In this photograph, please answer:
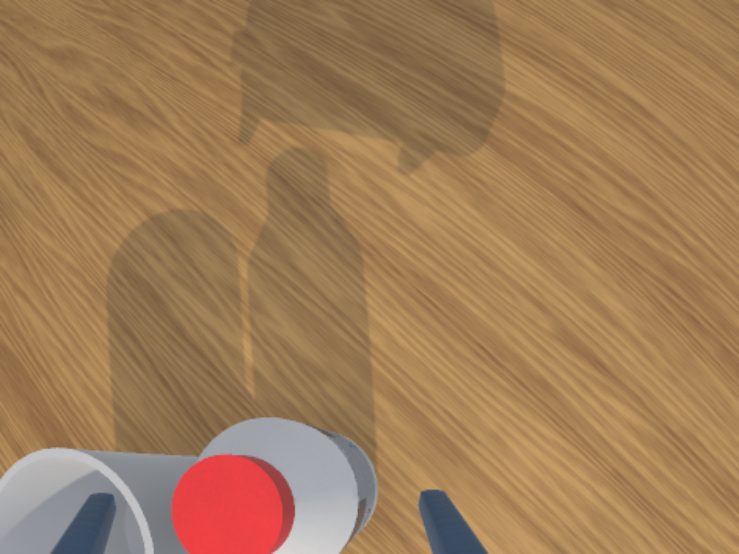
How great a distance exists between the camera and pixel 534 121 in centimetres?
29.2

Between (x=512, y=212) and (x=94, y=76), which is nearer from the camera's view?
(x=512, y=212)

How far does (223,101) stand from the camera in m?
0.319

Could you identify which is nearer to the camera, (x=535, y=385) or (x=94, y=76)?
(x=535, y=385)

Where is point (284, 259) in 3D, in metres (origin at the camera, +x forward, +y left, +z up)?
(0.282, 0.042, 0.009)

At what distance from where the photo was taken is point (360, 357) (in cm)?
26.3

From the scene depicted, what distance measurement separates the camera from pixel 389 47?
31.7 centimetres

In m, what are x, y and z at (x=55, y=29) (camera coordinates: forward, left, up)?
(0.368, 0.236, 0.202)

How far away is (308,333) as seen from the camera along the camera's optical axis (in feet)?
0.883

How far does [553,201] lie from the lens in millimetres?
277

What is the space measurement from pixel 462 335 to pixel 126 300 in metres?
0.177

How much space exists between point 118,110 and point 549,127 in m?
0.261

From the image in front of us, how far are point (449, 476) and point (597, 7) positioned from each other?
287mm

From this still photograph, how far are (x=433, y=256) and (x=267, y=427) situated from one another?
0.137 m

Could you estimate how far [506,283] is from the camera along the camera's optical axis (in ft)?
0.874

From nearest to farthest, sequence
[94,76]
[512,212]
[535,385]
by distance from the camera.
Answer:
[535,385]
[512,212]
[94,76]

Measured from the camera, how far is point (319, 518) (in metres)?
0.149
